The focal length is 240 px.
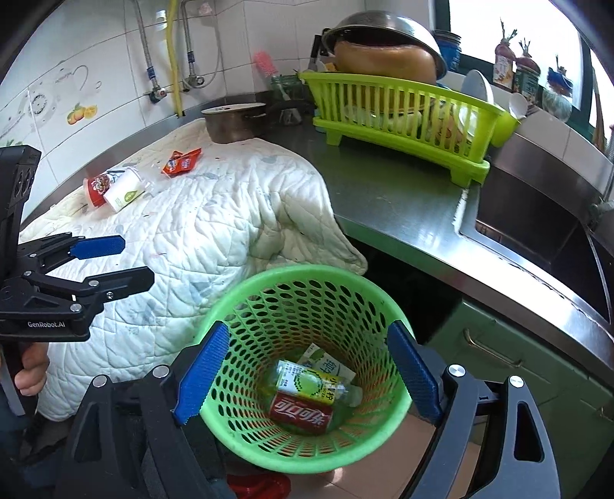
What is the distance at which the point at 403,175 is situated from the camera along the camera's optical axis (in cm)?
39.5

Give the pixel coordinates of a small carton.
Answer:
(326, 363)

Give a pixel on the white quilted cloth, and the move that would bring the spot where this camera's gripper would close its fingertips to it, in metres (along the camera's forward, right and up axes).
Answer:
[215,215], offset (0.191, -0.133, 0.102)

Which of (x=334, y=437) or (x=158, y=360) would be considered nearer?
(x=334, y=437)

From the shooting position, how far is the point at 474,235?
27.6 cm

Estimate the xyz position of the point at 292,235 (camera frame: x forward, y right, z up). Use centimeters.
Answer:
(43.0, -2.4, 4.7)

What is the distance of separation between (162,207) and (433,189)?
483mm

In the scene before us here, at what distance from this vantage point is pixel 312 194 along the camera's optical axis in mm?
340

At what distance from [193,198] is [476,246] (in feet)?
1.46

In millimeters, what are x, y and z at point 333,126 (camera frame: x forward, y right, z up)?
(449, 58, 290)

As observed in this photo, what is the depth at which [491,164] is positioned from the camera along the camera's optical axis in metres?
0.46

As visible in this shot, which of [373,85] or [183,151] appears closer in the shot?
[373,85]

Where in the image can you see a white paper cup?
(125, 192)

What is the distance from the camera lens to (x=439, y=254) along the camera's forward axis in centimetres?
26.0

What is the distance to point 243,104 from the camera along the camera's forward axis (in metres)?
0.61

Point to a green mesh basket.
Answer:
[246,296]

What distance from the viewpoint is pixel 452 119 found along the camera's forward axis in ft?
0.97

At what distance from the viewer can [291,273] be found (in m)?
0.34

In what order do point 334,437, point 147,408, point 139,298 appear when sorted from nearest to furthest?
1. point 147,408
2. point 139,298
3. point 334,437

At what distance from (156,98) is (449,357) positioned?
98.4cm

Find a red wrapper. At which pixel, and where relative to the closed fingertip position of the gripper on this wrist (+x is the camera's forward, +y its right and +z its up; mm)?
(180, 163), offset (314, -282, 255)

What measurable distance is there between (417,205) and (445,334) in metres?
0.21

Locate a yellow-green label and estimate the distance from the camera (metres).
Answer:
(315, 384), 0.349 metres
